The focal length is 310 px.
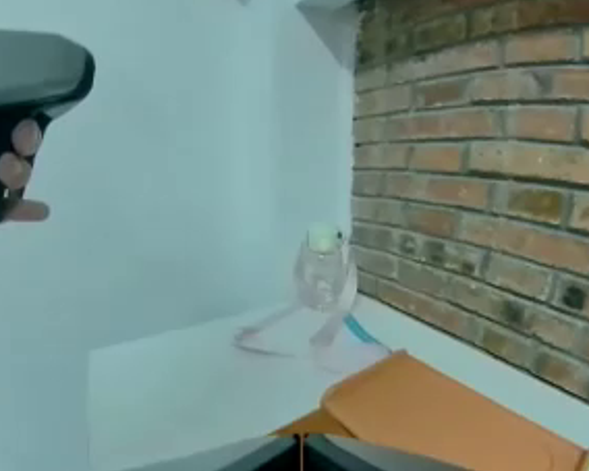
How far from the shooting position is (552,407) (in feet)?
1.06

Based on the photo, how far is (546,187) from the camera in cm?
38.0

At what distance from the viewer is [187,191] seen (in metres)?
0.71

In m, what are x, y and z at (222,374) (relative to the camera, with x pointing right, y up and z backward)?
(-0.113, -0.212, -0.444)

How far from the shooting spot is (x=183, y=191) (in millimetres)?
706

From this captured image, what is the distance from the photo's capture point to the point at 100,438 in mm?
299

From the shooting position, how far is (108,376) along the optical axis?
0.42 m

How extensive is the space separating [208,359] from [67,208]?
1.465ft

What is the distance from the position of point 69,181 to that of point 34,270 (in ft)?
0.65

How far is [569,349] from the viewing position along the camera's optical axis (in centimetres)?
34.7

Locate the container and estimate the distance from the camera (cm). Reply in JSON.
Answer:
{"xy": [475, 424], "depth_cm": 24.0}

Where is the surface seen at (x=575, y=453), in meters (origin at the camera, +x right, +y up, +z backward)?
(0.255, -0.187, -0.177)

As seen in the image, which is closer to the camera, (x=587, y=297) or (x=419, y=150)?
(x=587, y=297)

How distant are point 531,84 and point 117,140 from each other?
2.522 ft

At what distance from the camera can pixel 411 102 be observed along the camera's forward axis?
576 millimetres

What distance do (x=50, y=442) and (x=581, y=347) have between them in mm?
1066

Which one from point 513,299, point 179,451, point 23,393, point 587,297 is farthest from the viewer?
point 23,393

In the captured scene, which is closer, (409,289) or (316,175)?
(409,289)
